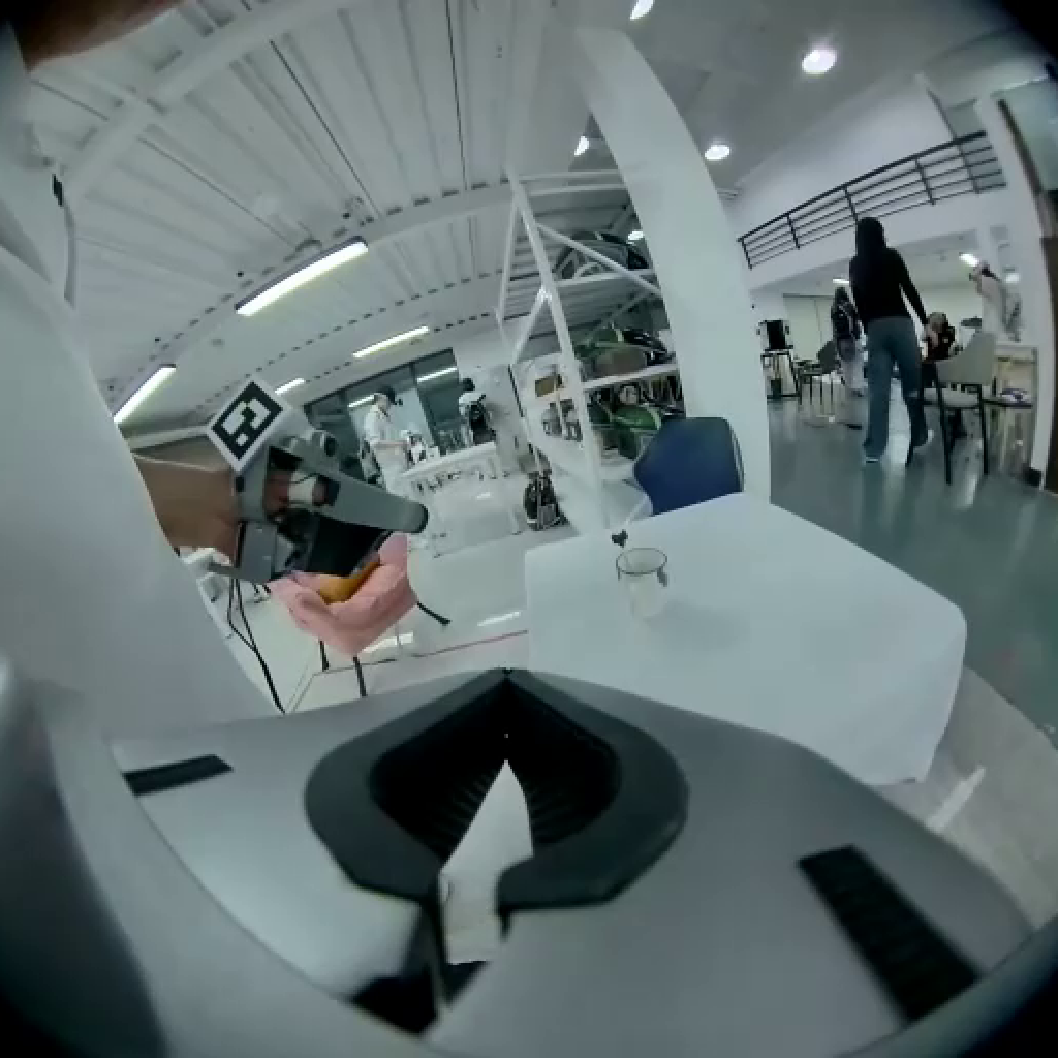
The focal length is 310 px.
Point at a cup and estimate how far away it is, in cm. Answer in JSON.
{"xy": [639, 567], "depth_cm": 46.8}
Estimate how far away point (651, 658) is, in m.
0.396
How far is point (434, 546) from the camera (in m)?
2.943
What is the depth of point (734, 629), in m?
0.385
